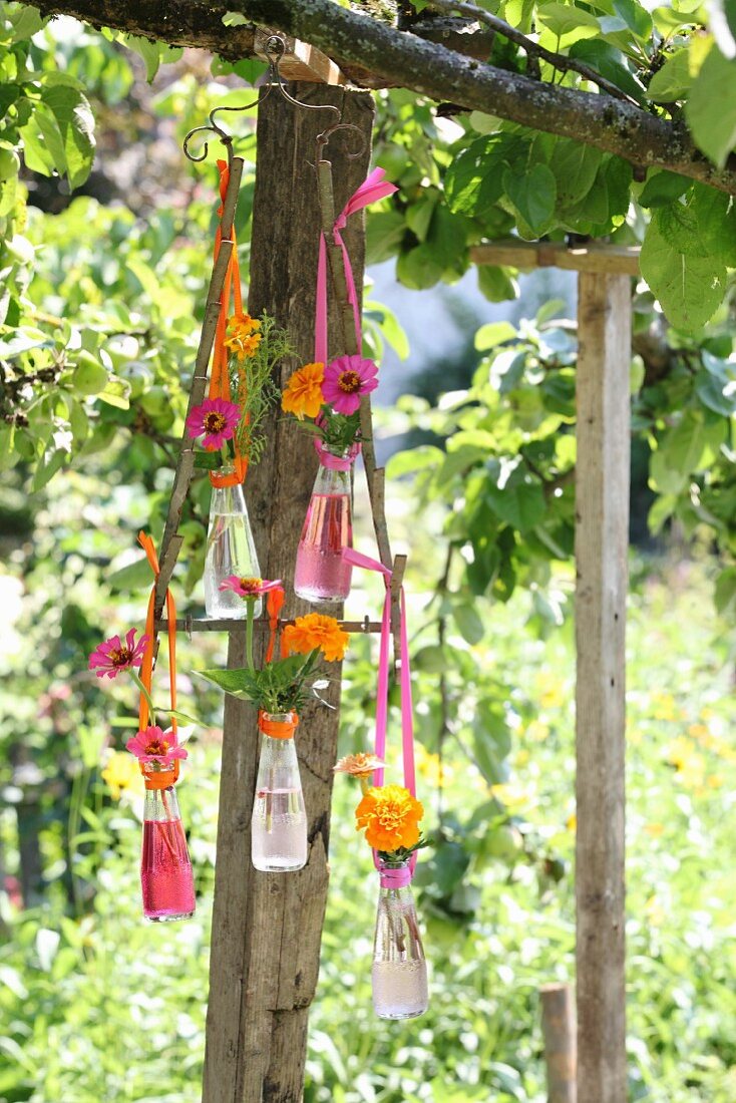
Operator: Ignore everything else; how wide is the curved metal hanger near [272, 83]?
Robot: 0.15 meters
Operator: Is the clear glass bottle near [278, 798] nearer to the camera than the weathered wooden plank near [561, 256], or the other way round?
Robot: the clear glass bottle
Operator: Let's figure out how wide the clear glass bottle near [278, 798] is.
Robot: 0.05 meters
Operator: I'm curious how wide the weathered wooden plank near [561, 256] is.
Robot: 0.03 meters
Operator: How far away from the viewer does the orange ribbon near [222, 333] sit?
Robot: 1.93 meters
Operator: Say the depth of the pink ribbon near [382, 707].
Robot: 1.94 meters
